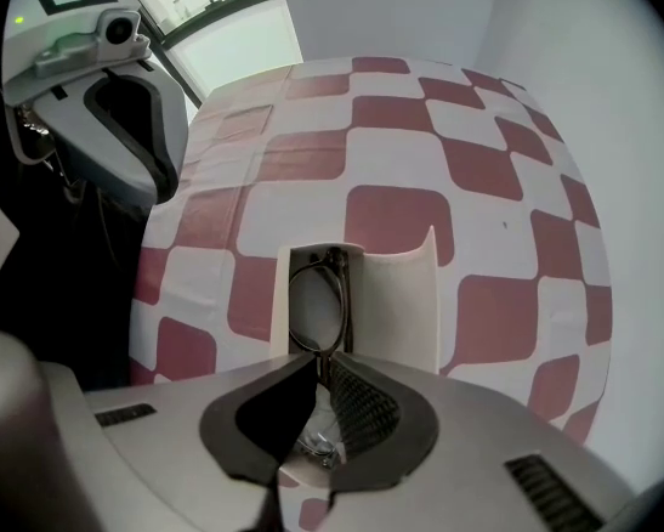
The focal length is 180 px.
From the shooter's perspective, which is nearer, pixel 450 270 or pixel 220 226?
pixel 450 270

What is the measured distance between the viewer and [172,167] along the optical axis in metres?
0.07

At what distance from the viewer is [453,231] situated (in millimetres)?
129

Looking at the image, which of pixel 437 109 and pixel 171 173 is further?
pixel 437 109

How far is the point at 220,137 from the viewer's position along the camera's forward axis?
184mm

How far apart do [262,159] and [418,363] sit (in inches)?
9.06

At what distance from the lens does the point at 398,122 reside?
0.16 metres

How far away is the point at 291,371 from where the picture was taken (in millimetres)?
83

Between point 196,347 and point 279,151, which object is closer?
point 196,347

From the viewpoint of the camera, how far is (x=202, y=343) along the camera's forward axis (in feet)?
0.44

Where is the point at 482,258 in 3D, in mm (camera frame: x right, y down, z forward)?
(117, -5, 122)

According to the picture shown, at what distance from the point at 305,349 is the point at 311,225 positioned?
98mm

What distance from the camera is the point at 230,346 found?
131mm

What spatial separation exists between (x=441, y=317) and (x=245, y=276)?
0.498ft

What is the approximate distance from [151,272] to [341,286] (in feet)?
0.71

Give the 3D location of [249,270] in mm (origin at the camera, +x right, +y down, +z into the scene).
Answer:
(-67, 4, 141)

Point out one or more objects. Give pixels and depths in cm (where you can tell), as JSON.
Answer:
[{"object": "case", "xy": [397, 307], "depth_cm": 11.9}, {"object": "glasses", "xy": [318, 300]}]

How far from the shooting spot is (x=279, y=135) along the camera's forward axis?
169 millimetres
